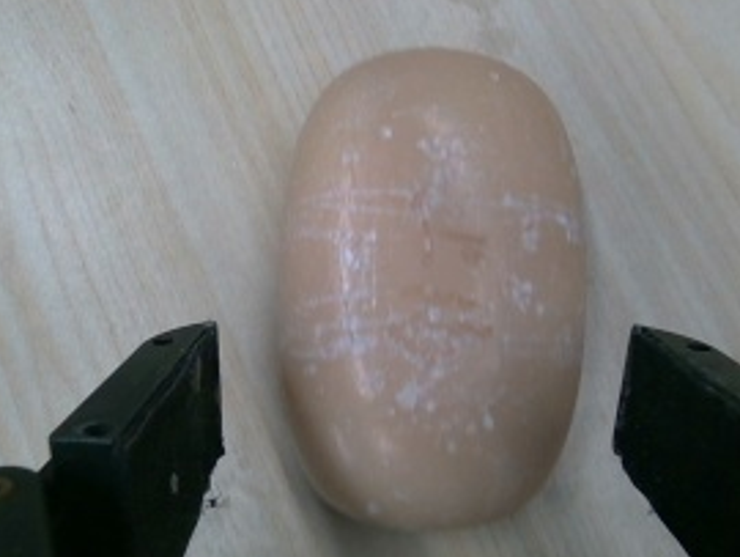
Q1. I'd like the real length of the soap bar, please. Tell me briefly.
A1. 8.9 cm end to end.

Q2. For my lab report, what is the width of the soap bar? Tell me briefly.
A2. Maybe 5.6 cm.

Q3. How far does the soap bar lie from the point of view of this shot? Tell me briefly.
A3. About 10.3 cm from the camera.

